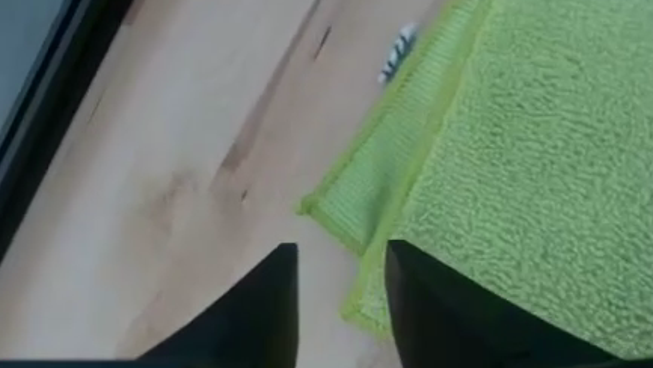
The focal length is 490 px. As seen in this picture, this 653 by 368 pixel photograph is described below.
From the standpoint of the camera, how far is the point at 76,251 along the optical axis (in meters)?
0.229

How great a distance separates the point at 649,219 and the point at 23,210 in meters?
0.271

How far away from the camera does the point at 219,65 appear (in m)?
0.207

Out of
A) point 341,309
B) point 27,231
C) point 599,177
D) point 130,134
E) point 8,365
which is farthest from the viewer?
point 27,231

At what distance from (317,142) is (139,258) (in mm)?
98

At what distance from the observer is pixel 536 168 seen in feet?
0.496

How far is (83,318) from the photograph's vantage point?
0.221 m

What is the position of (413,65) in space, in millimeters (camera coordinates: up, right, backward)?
(41, 30, -171)

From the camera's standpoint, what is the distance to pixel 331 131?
0.181 meters

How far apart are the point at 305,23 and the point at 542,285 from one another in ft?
0.412

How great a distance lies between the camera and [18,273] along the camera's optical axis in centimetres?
24.6

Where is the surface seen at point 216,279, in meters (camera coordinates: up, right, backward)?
(-0.038, -0.044, -0.194)

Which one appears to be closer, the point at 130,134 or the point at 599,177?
the point at 599,177

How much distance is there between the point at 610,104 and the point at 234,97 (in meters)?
0.133

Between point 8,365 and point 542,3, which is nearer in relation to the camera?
point 8,365

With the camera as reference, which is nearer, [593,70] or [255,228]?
[593,70]

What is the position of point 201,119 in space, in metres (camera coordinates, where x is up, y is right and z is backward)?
(0.028, -0.054, -0.207)

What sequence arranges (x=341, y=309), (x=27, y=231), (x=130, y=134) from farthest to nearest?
(x=27, y=231) > (x=130, y=134) > (x=341, y=309)

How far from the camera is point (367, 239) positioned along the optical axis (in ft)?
0.557

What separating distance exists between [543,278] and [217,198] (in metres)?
0.122

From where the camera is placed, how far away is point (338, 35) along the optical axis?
0.185 m

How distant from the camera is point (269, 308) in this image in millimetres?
73

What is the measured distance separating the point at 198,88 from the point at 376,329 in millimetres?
125
